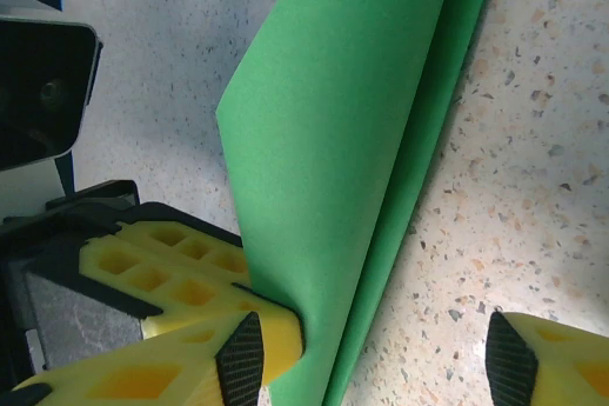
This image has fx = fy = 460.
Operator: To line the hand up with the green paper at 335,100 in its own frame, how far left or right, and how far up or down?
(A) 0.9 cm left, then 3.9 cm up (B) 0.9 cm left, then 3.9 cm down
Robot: A
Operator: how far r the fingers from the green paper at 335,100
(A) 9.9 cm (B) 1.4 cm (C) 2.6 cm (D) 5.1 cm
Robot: D
